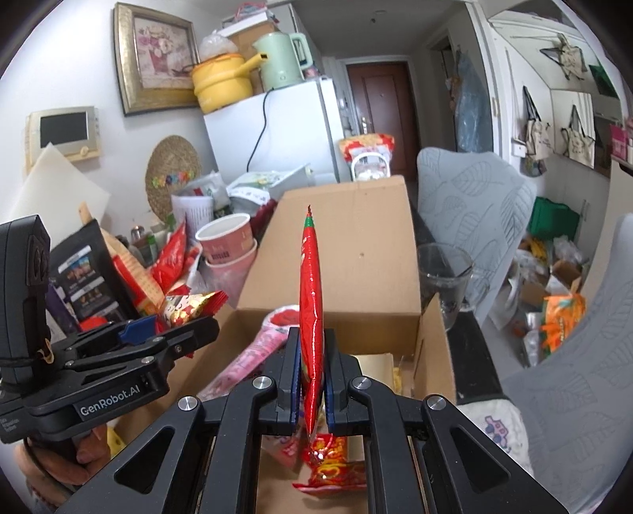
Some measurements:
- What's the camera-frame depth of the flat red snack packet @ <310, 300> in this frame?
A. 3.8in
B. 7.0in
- A
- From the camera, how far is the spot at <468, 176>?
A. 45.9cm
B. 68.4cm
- A
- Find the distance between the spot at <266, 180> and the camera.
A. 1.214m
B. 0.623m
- B
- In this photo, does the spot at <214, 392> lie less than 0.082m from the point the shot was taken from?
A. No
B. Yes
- A
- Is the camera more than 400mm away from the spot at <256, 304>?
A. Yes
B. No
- B
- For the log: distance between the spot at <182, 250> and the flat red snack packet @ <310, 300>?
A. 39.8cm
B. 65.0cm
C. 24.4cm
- A
